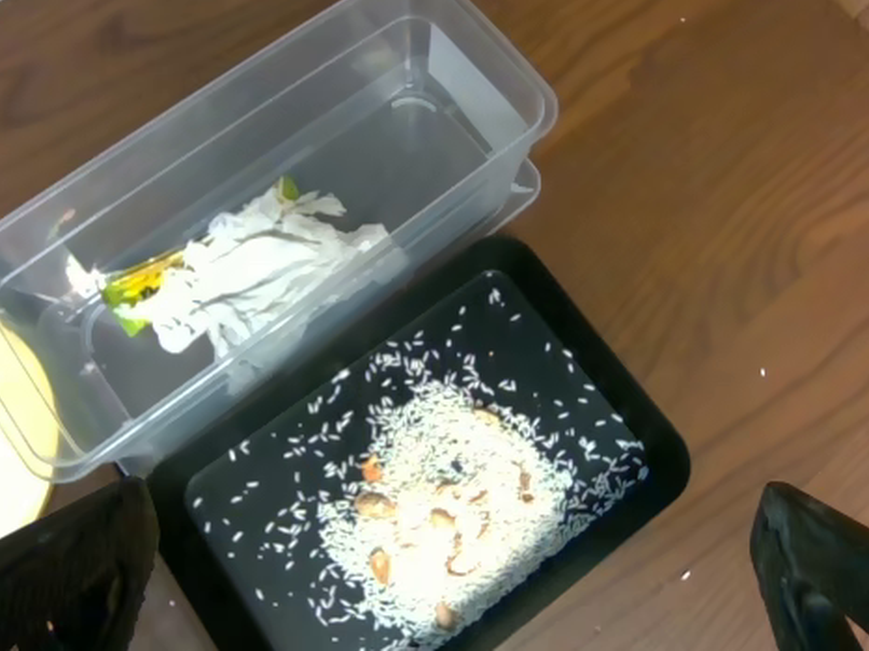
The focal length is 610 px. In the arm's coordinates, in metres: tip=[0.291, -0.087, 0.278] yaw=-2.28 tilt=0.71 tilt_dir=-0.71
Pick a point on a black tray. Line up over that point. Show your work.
Black tray: at (498, 271)
Spot straight below the gripper: (447, 501)
Offset right in the image: about 0.034 m
Offset up in the image: about 0.148 m
Image right, in the arm's axes = (cos(yaw), sin(yaw)) = (cos(-2.28), sin(-2.28)) = (-0.651, -0.759)
Image up, in the arm's axes = (-sin(yaw), cos(yaw)) = (0.759, -0.651)
Move = offset right * image right + offset up * image up = 0.034 * (-0.651, -0.759) + 0.148 * (0.759, -0.651) = (0.090, -0.122) m
Goal = tip + move = (0.291, -0.087) + (0.090, -0.122) = (0.381, -0.209) m
Distance to move = sqrt(0.090^2 + (-0.122)^2) = 0.152 m
Lined up to begin with (within 0.02 m)? 0.152 >= 0.02, so no
